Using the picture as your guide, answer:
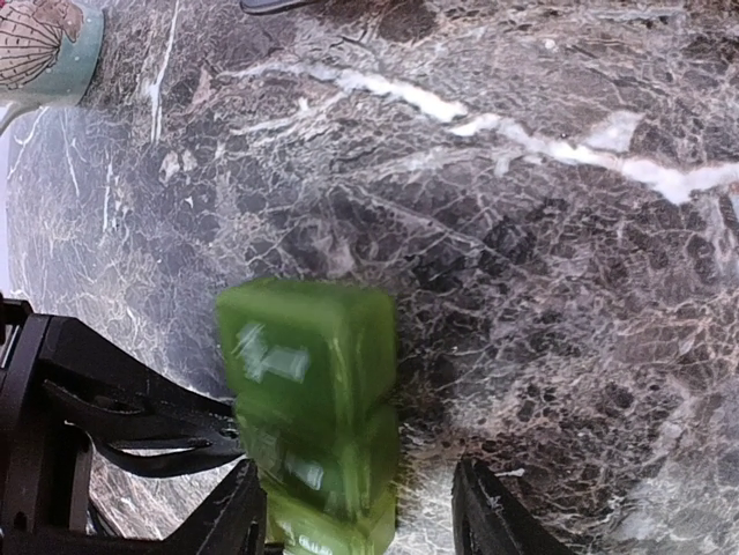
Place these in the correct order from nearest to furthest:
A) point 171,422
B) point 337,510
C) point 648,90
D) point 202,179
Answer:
point 648,90
point 337,510
point 171,422
point 202,179

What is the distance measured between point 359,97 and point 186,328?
113 mm

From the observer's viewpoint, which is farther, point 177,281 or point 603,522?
point 177,281

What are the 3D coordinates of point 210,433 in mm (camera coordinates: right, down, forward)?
(-50, 53, 121)

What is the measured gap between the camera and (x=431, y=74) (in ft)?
0.287

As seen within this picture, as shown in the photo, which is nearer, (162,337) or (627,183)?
(627,183)

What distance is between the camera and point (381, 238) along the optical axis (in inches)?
3.96

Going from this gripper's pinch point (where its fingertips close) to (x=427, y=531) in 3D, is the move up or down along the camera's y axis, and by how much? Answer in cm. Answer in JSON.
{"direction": "down", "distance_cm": 2.5}

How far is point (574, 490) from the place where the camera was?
0.079m

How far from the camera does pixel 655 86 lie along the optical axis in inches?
2.39

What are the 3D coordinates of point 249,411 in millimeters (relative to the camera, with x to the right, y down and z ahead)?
(-27, 34, 94)

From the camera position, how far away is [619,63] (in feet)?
0.210

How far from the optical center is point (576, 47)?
0.068m

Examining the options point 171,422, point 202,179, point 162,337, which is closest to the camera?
point 171,422

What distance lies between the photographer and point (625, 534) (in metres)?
0.072

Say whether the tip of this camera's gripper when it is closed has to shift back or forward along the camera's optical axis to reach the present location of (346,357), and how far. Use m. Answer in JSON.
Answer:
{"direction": "back", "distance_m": 0.017}

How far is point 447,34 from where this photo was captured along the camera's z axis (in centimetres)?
8.4

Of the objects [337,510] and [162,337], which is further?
[162,337]

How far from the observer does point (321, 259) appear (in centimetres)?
11.1

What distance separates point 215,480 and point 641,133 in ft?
0.663

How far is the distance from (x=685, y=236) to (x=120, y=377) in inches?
5.92

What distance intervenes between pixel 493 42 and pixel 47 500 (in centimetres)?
18.9

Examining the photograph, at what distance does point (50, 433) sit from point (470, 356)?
0.131m

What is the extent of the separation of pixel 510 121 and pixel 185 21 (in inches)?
5.77

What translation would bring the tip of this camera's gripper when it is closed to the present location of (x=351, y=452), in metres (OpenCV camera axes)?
(-0.002, -0.014, -0.014)

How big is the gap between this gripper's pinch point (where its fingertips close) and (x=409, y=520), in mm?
30

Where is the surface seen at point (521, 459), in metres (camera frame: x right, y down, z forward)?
(0.041, 0.045, 0.087)
